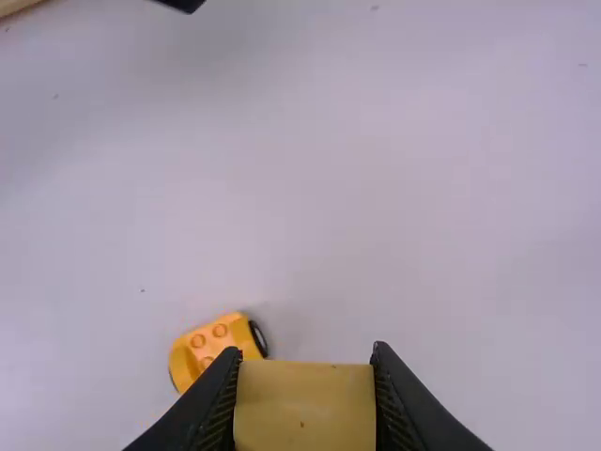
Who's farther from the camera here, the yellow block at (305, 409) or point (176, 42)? point (176, 42)
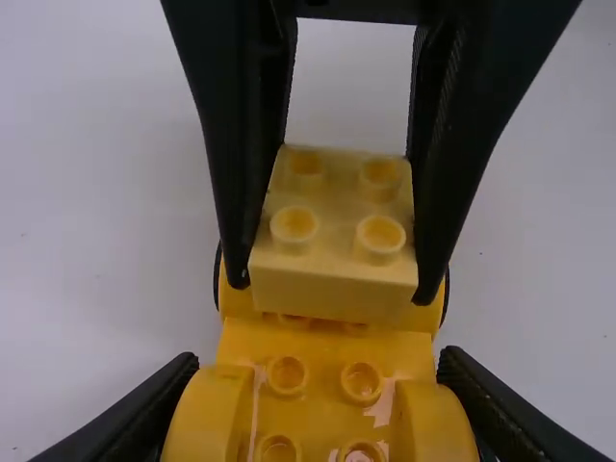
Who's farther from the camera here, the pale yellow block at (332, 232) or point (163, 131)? point (163, 131)
